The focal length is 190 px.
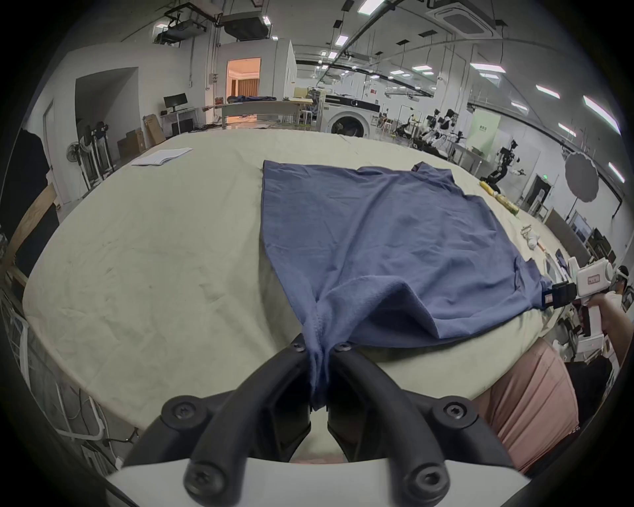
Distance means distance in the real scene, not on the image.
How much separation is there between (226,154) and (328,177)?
320 millimetres

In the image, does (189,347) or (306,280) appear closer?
(189,347)

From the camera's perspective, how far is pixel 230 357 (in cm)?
12.9

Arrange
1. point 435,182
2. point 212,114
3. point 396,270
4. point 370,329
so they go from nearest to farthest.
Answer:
point 370,329, point 396,270, point 435,182, point 212,114

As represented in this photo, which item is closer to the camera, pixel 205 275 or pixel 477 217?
pixel 205 275

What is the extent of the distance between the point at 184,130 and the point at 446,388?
635.5cm

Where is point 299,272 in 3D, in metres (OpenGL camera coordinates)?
(-0.020, -0.020, -0.199)

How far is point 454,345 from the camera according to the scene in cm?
14.7

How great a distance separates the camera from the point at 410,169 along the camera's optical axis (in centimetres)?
56.9

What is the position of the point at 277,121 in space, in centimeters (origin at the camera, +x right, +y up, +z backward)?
(-128.2, 425.5, -495.6)

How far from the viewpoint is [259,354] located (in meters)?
0.137

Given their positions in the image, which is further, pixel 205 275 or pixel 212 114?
pixel 212 114

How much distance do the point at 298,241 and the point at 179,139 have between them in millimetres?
980

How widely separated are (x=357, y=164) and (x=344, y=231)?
0.334m

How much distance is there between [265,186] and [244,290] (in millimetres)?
219

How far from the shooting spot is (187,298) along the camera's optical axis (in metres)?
0.157

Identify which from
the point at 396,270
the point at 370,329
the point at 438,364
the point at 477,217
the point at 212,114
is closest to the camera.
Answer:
the point at 370,329

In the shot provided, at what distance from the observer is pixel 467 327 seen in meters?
0.134

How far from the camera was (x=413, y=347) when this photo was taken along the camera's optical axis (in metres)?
0.125

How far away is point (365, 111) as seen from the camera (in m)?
1.512

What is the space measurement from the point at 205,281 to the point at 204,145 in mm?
647

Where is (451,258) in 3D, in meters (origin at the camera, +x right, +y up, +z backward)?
(0.212, -0.008, -0.247)

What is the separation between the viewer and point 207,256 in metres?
0.197
